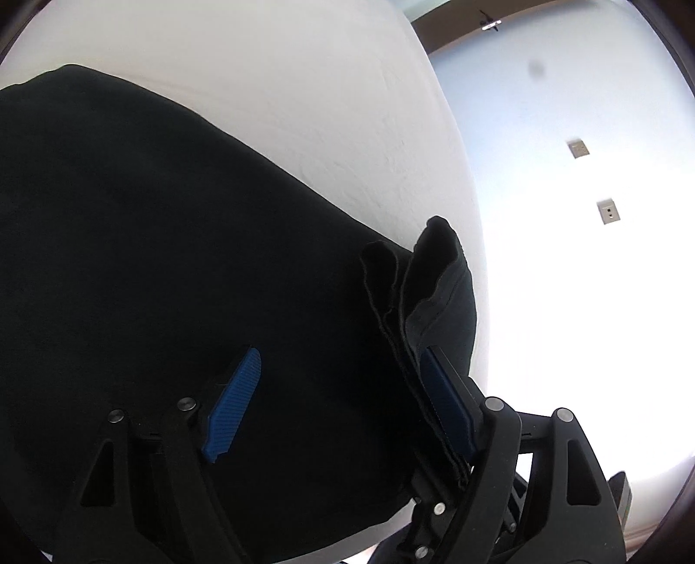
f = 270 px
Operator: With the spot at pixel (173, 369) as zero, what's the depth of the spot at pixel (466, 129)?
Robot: The spot at pixel (466, 129) is farther from the camera than the spot at pixel (173, 369) by 119.9 centimeters.
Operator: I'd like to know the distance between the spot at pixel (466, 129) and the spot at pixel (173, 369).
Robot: The 3D distance between the spot at pixel (466, 129) and the spot at pixel (173, 369) comes to 171.5 centimeters.
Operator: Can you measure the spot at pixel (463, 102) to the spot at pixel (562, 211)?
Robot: A string stretched from the spot at pixel (463, 102) to the spot at pixel (562, 211) would measure 122.8 centimeters.
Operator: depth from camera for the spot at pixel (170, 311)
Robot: From where the picture was taken, the spot at pixel (170, 311) is about 9.9 centimeters away.
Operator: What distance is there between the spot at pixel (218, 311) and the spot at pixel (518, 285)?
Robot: A string stretched from the spot at pixel (218, 311) to the spot at pixel (518, 285) would measure 72.5 centimeters.
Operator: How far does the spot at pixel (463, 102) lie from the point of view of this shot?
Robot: The camera sees the spot at pixel (463, 102) at a depth of 132.0 centimeters.
